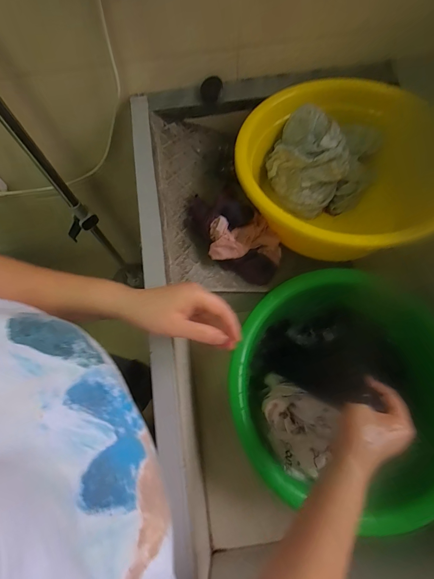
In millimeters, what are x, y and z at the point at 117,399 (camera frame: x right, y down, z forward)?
(-89, 99, 270)

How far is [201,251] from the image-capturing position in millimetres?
482

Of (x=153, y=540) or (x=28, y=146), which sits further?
(x=28, y=146)

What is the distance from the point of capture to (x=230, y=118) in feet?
1.93

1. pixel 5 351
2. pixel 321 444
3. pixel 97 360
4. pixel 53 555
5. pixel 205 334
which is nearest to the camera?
pixel 53 555

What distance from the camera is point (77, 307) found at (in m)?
0.32

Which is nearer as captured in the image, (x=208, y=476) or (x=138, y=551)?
(x=138, y=551)

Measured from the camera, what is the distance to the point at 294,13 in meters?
0.53

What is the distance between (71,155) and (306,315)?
2.045 feet

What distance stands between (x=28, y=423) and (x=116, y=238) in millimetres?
947

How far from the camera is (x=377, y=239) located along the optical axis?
391 millimetres

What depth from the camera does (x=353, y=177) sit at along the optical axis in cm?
55.2

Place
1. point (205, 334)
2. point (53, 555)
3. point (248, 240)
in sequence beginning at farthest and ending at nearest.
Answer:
point (248, 240)
point (205, 334)
point (53, 555)

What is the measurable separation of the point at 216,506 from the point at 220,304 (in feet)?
1.47

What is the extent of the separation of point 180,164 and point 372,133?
0.35m

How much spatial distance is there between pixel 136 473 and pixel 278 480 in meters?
0.27

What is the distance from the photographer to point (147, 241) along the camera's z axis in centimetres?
90.1

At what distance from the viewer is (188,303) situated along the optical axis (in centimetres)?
32.8

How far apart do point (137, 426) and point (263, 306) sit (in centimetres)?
28.8

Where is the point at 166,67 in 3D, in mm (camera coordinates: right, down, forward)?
(-92, -406, 551)

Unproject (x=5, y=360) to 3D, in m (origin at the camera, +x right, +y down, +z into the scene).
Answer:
(-0.140, 0.047, 0.200)

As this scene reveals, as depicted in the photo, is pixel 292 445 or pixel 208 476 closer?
pixel 292 445

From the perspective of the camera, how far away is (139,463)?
248mm
